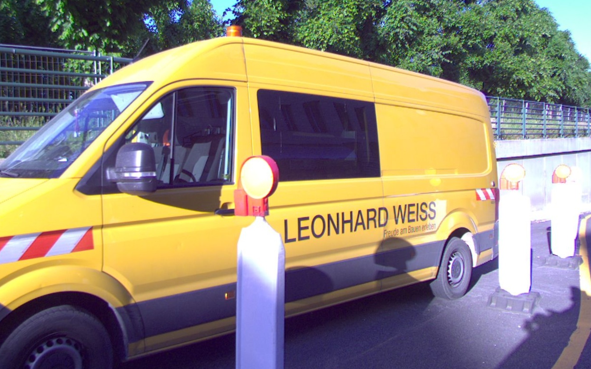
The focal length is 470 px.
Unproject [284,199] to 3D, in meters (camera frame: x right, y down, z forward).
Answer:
(-0.09, 0.11, 3.75)

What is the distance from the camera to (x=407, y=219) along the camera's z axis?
4839 mm

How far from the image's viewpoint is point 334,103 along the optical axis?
4365mm

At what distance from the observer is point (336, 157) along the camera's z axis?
4.62 metres

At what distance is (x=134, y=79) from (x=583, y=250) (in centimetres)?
859

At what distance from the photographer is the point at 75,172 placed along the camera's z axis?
2.67m

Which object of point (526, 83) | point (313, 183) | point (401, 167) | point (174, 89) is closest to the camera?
point (174, 89)

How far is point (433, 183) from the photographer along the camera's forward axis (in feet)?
17.3

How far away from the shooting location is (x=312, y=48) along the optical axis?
418 cm

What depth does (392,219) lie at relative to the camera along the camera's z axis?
15.6 feet

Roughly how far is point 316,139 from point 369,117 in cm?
75

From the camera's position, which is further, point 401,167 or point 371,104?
point 401,167

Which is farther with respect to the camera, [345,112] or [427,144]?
[427,144]

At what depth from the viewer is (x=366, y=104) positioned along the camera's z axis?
4.56m

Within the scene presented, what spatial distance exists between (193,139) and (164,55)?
103 cm

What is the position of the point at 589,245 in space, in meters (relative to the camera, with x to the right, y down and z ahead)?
(5.45, 1.08, 9.59)

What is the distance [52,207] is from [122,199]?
42 cm

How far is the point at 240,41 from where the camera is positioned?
11.9 feet

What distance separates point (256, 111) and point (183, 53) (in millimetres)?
702

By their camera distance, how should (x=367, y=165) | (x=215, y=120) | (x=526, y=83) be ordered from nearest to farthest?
(x=215, y=120) < (x=367, y=165) < (x=526, y=83)

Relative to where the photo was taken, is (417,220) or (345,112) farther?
(417,220)

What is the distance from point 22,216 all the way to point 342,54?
10.2ft

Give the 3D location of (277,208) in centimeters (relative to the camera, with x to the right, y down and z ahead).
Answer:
(-14, 18, 372)
